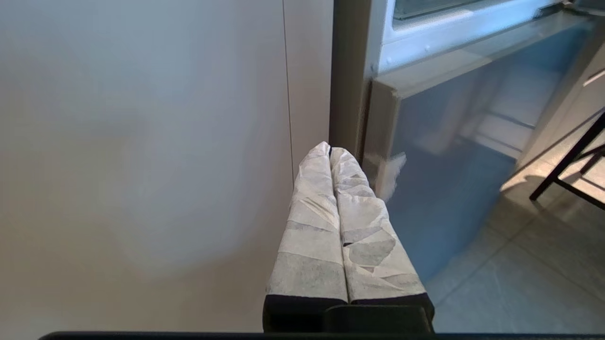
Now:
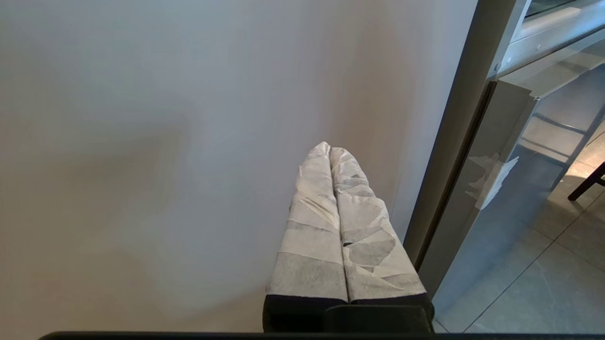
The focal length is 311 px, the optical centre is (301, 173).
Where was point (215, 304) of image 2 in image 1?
[83, 295]
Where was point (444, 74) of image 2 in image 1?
[312, 74]
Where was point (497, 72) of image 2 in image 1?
[377, 71]
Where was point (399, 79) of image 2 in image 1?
[248, 78]
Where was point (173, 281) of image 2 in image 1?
[13, 272]
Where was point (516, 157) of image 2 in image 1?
[403, 155]
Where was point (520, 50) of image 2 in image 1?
[402, 50]
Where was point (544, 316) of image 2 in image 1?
[490, 314]
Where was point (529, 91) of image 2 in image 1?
[394, 91]
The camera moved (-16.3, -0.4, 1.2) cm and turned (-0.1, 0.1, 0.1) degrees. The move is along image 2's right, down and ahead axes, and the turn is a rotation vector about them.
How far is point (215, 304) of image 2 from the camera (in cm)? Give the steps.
Same point in image 1: (83, 295)
Lens distortion: small
Without the rotation = (83, 295) rotated by (0.1, -0.1, -0.1) degrees = (83, 295)
Parallax in x = 83 - 215 = -132 px
Pixels from centre = 83 - 301 = -218 px
Depth = (focal length * move right - pixels from centre * move ahead) / parallax = (311 * (-16.3) - (-218) * 1.2) / (-132) = (-5069.3 - (-261.6)) / (-132) = -4807.7 / (-132) = 36.4 cm
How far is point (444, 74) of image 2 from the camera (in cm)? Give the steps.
Same point in image 1: (312, 74)
Lens distortion: small
Without the rotation = (312, 74) rotated by (0.1, -0.1, -0.1) degrees = (311, 73)
Parallax in x = 311 - 444 = -133 px
Pixels from centre = 311 - 301 = 10 px
Depth = (focal length * move right - pixels from centre * move ahead) / parallax = (311 * (-16.3) - 10 * 1.2) / (-133) = (-5069.3 - 12) / (-133) = -5081.3 / (-133) = 38.2 cm
